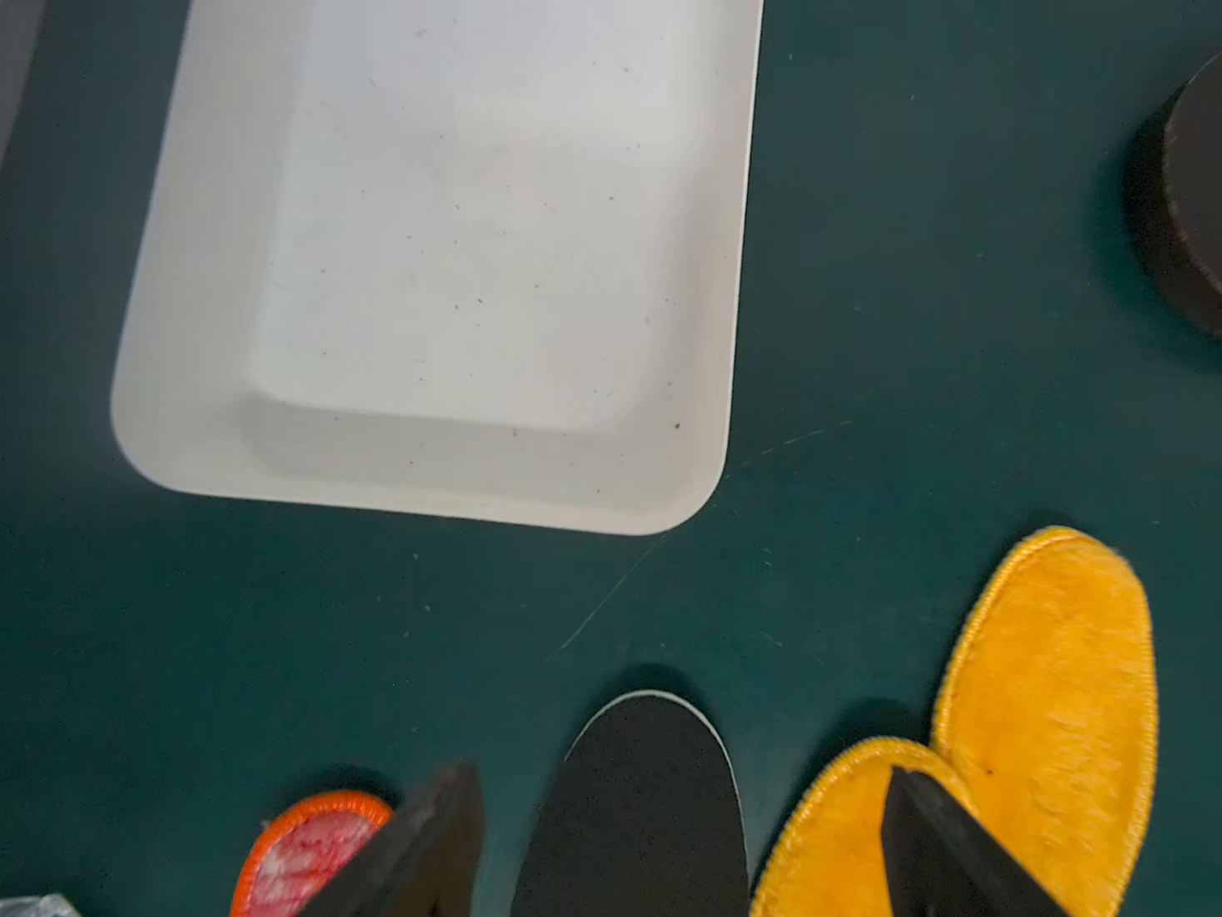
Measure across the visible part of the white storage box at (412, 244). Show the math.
Actual size ≈ 23.5 cm
Edge pixels: (145, 223), (740, 271)
Apparent size = √((740 - 145)² + (271 - 223)²) = 597 px
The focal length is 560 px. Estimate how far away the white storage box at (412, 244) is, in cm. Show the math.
Depth = focal length · actual size / apparent size = 560 · 23.5 / 597 = 22.0 cm
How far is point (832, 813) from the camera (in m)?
0.19
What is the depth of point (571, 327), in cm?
21.9
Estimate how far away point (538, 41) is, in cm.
23.3
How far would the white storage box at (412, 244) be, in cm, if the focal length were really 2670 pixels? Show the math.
Depth = focal length · actual size / apparent size = 2670 · 23.5 / 597 = 105.1 cm
